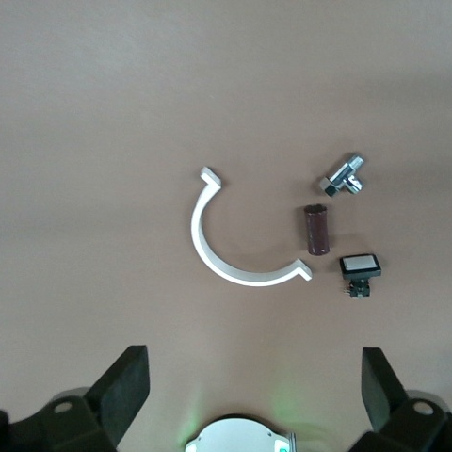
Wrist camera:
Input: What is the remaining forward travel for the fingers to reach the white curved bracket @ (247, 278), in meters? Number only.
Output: 0.334
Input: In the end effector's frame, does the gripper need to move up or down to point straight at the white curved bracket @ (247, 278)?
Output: down
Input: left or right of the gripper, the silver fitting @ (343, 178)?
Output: right
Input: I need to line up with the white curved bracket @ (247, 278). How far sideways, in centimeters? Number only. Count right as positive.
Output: -3.2
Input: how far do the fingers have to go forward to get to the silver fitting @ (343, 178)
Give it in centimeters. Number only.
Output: 28.6
